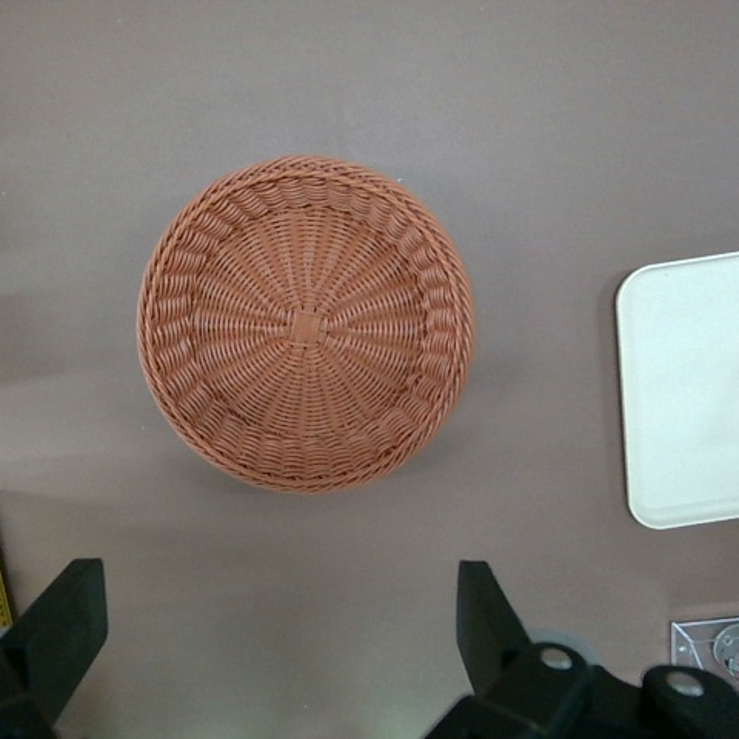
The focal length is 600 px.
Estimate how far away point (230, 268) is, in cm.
55.1
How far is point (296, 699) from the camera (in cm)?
65.1
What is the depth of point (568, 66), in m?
0.52
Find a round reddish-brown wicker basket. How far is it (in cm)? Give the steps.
Position in the image: (307, 300)
Edge pixels: (305, 157), (305, 491)
Size in the image = 491 - 157 = 334 px
Actual size ≈ 29.0 cm
Depth = focal length × actual size / size in the image = 600 × 29.0 / 334 = 52.1 cm
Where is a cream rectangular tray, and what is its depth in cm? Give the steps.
Position in the image: (712, 454)
Edge pixels: (716, 255), (731, 518)
Size in the image = √((731 - 716)² + (518 - 255)²) = 263 px
Actual size ≈ 26.4 cm
Depth = focal length × actual size / size in the image = 600 × 26.4 / 263 = 60.2 cm
